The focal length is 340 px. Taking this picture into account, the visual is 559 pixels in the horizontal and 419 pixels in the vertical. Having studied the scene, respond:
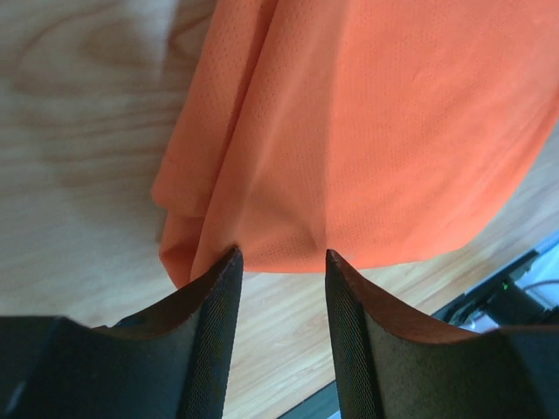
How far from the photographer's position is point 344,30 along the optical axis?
0.107 meters

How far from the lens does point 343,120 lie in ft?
0.430

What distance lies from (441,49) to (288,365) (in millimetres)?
248

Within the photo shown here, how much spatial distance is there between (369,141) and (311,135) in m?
0.032

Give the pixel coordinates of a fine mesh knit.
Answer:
[376, 131]

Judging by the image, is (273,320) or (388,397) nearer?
(388,397)

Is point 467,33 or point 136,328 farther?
point 467,33

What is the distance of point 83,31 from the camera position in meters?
0.079

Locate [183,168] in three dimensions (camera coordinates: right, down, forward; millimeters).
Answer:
(-33, -14, 110)

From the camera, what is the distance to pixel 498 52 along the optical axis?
159 millimetres

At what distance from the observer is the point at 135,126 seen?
98 mm

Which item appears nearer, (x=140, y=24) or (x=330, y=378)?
(x=140, y=24)

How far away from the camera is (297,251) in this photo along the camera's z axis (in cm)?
16.3

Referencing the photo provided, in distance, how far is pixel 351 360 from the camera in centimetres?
9.1

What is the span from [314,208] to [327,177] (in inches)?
0.60

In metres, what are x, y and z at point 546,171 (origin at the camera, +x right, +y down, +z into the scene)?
(0.256, -0.040, 0.330)

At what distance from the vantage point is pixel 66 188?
9.9 centimetres

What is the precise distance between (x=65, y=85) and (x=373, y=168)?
12.1 cm
